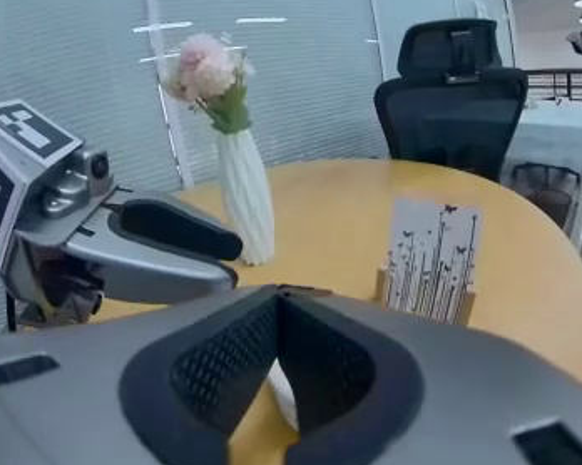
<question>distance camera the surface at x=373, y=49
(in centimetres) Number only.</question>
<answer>106.0</answer>
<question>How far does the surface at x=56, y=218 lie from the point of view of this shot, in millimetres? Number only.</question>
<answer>112</answer>
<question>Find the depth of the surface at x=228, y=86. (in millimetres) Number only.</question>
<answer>246</answer>
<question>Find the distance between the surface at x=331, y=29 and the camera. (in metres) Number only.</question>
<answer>0.900</answer>
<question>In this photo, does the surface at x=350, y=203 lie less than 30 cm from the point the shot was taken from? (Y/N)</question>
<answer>N</answer>
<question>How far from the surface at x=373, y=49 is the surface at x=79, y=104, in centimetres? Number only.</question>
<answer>137.1</answer>
